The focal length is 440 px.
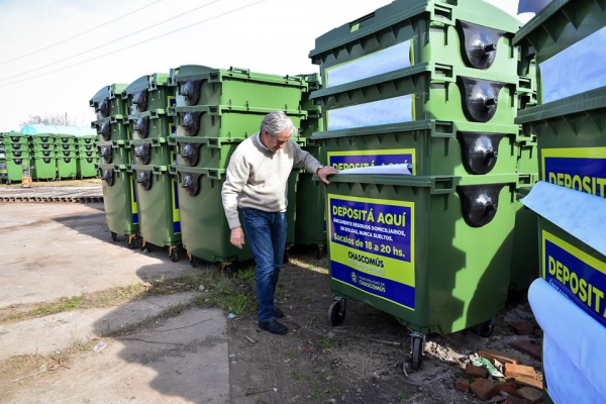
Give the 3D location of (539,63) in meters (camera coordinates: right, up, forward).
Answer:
(1.00, 0.58, 1.86)

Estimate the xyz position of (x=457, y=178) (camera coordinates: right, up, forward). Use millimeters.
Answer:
(962, 148, 2760)

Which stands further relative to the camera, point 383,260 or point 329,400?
point 383,260

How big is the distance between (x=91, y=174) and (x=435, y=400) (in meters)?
20.3

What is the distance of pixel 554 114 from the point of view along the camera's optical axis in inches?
64.7

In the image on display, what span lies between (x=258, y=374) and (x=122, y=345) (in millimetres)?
1137

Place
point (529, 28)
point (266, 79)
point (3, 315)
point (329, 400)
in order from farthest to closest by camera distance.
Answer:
point (266, 79), point (3, 315), point (329, 400), point (529, 28)

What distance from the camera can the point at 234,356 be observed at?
3.12 metres

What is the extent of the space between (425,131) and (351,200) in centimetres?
80

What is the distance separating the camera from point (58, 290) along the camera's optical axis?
15.1ft

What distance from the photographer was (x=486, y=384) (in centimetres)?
252

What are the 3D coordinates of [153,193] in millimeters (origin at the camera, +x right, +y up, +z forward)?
(-2011, 115, 5922)

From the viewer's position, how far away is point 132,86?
6.14 m

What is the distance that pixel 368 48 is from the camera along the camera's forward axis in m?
3.06

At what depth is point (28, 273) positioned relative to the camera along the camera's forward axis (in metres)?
5.23

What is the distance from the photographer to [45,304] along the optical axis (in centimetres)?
416

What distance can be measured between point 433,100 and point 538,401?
70.1 inches

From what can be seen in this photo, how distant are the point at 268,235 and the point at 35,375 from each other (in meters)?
1.82

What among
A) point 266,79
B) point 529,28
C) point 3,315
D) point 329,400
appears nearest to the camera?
point 529,28

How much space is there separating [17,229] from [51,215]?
5.50 ft

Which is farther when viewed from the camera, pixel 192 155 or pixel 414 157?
pixel 192 155

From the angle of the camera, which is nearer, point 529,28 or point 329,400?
point 529,28

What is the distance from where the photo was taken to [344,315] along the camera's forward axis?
3.65 m
